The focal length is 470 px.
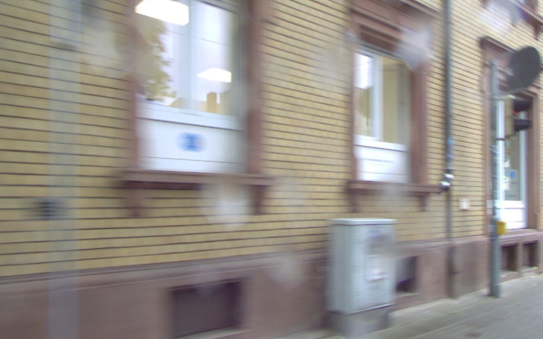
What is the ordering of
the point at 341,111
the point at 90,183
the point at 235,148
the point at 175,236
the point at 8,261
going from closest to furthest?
1. the point at 8,261
2. the point at 90,183
3. the point at 175,236
4. the point at 235,148
5. the point at 341,111

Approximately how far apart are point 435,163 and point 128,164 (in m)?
4.64

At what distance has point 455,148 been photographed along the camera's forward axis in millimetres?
7137

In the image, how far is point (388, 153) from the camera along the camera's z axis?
257 inches

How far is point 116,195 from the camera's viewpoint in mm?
3816

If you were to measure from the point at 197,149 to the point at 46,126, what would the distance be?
1.44 metres

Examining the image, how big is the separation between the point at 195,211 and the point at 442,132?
4.34 metres

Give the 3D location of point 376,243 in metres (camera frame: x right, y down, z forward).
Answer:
(1.17, 0.79, 5.13)

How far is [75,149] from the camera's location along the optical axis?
10.3ft

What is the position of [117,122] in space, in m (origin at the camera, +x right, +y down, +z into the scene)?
(-1.24, -0.37, 3.84)

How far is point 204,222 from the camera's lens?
4327mm

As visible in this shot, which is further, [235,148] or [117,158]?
[235,148]

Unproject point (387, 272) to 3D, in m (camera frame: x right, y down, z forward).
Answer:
(1.63, 1.40, 6.44)

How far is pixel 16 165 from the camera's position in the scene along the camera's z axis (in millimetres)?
3374

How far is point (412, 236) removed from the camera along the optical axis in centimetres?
636

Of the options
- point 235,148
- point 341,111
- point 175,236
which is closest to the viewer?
point 175,236

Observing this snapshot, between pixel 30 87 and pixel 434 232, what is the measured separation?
5432mm

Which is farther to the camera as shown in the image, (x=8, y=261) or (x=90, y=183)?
(x=90, y=183)

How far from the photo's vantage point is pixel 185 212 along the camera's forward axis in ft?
13.8

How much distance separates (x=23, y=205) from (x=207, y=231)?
1.55m

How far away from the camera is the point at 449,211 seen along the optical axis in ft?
23.0

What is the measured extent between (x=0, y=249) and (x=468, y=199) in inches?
250

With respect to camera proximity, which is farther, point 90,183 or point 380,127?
point 380,127
